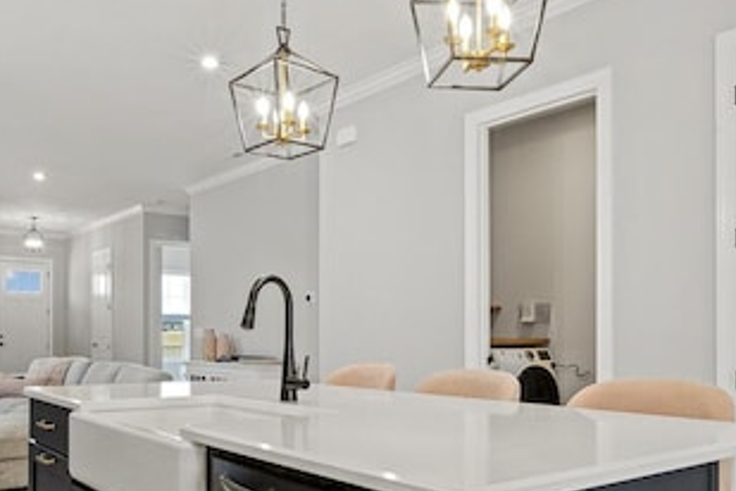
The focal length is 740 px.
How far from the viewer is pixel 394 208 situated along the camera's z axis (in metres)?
5.19

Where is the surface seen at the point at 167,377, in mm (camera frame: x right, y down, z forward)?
(-1657, 1093, 5886)

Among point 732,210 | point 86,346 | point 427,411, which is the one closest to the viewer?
point 427,411

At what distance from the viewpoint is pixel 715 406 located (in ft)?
6.97

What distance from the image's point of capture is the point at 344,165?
18.7 feet

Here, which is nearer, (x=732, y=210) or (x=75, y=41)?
(x=732, y=210)

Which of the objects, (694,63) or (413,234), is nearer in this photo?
(694,63)

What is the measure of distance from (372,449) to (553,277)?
4637mm

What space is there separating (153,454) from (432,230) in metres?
3.43

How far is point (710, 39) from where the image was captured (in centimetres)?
367

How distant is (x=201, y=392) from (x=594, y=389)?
1.34m

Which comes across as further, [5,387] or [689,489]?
[5,387]

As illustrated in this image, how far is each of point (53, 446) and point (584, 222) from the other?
167 inches

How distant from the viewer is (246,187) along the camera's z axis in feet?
24.9

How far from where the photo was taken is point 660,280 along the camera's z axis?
12.2ft

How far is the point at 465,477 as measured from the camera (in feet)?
3.53

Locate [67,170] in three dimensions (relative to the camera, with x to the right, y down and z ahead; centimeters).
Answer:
(-327, -81, 784)

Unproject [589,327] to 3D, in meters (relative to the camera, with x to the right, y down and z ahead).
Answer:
(1.57, 0.62, 5.55)

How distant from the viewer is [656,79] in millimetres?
3841

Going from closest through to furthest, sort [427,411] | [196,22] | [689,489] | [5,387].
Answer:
[689,489] → [427,411] → [196,22] → [5,387]

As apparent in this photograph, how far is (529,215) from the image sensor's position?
5.95 meters

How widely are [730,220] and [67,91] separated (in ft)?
14.4

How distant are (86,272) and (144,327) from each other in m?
2.61
